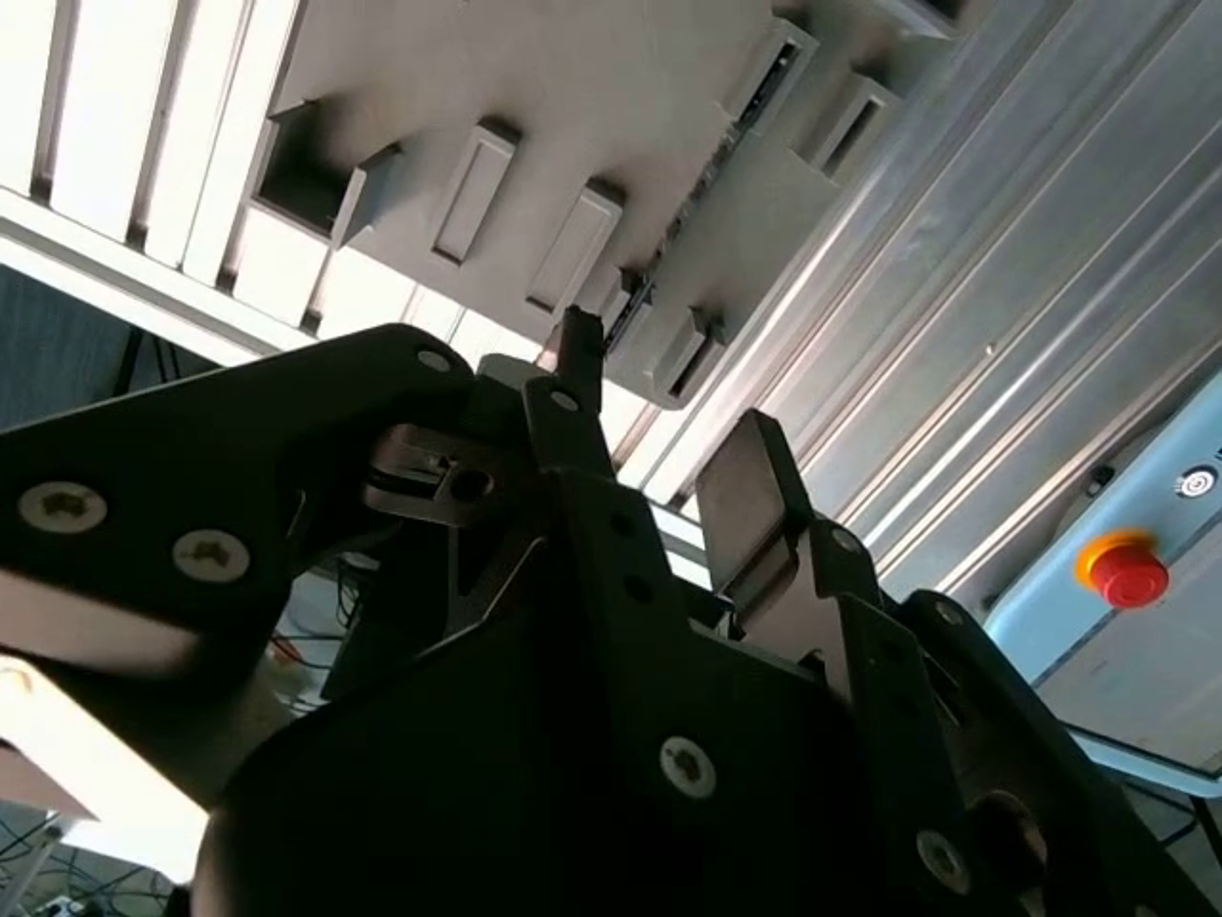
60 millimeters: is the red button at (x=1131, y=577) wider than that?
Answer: No
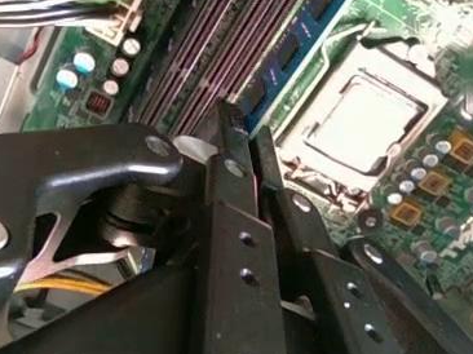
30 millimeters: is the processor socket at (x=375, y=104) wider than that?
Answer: Yes
